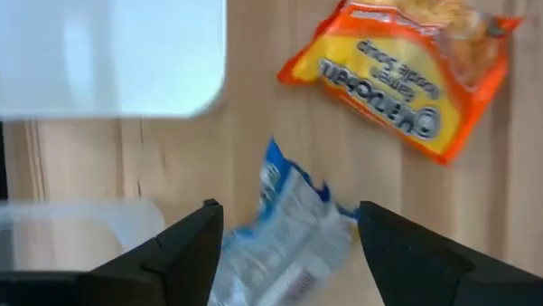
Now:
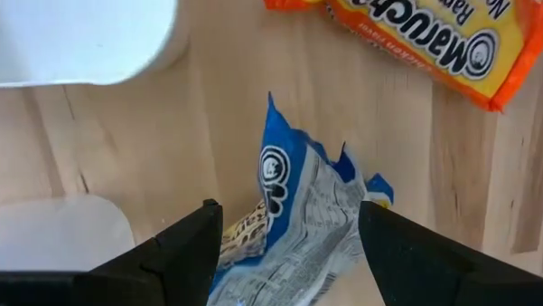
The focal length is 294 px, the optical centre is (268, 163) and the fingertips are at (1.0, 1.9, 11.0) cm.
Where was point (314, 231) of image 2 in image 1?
[295, 228]
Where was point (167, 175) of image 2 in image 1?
[198, 190]
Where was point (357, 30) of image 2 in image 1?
[340, 100]
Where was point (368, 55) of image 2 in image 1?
[350, 118]
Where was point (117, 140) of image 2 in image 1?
[168, 161]
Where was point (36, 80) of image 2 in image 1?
[125, 112]
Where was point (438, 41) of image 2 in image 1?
[392, 110]
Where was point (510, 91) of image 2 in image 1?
[455, 152]
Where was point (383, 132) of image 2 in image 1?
[361, 176]
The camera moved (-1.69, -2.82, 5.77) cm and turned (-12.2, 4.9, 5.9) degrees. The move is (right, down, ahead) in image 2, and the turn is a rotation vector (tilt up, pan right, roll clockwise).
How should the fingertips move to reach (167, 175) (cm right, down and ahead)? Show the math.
In image 1: (198, 190)
Lens distortion: small
Corrected for the turn = (198, 190) rotated by (12.2, -4.9, -5.9) degrees = (171, 136)
Disparity in y = 136 - 175 = -39 px
Pixels from centre = 136 - 163 = -27 px
Depth = (focal length * move down - pixels from centre * move ahead) / disparity = (294 * (-2.82) - (-27) * 5.77) / (-39) = (-829.08 - (-155.79)) / (-39) = -673.29 / (-39) = 17.3 cm
Right of the camera = (x - centre x) * depth / focal length = (167 - 268) * 17.3 / 294 = -5.9 cm
Down from the camera = (y - centre y) * depth / focal length = (175 - 163) * 17.3 / 294 = 0.7 cm
From the fingertips = (right, down, depth) - fingertips = (-5.9, 0.7, 17.3) - (1.0, 1.9, 11.0) = (-6.9, -1.2, 6.3) cm
Between the fingers? no
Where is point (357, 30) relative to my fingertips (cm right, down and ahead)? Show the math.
In image 1: (340, 100)
Lens distortion: small
Corrected for the turn = (340, 100) rotated by (12.2, -4.9, -5.9) degrees = (308, 26)
Disparity in x = 308 - 357 = -49 px
Pixels from centre = 308 - 268 = 40 px
Depth = (focal length * move right - pixels from centre * move ahead) / disparity = (294 * (-1.69) - 40 * 5.77) / (-49) = (-496.86 - 230.8) / (-49) = -727.66 / (-49) = 14.9 cm
Right of the camera = (x - centre x) * depth / focal length = (357 - 268) * 14.9 / 294 = 4.5 cm
Down from the camera = (y - centre y) * depth / focal length = (30 - 163) * 14.9 / 294 = -6.7 cm
From the fingertips = (right, down, depth) - fingertips = (4.5, -6.7, 14.9) - (1.0, 1.9, 11.0) = (3.5, -8.6, 3.9) cm
Between the fingers? no
